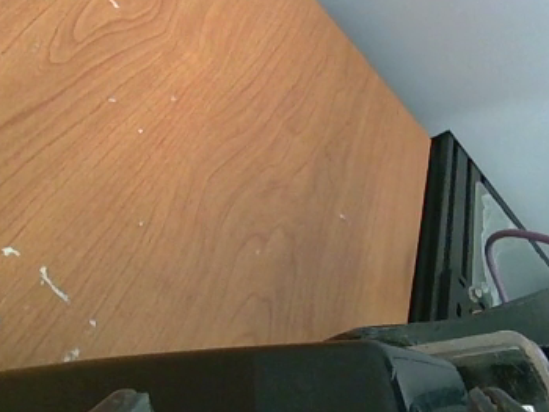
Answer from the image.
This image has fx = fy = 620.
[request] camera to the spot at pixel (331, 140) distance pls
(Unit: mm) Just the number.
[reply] 515
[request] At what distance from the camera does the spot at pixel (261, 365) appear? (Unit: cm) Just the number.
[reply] 11.0
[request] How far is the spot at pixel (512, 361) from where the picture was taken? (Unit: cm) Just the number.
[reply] 13.8
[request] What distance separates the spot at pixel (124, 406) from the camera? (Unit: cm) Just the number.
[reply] 8.6
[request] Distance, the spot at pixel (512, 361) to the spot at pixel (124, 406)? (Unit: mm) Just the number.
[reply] 91
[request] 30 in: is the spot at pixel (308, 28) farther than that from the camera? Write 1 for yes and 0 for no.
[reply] 0
